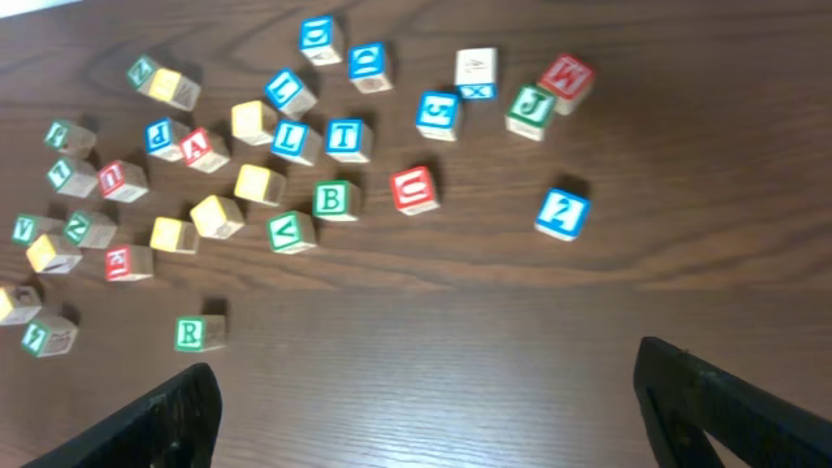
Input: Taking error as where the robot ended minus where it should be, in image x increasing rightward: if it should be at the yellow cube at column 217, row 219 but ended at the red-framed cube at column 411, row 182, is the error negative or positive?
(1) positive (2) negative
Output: 1
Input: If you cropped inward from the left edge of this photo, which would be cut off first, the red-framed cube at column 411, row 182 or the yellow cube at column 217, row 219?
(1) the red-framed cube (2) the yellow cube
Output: 2
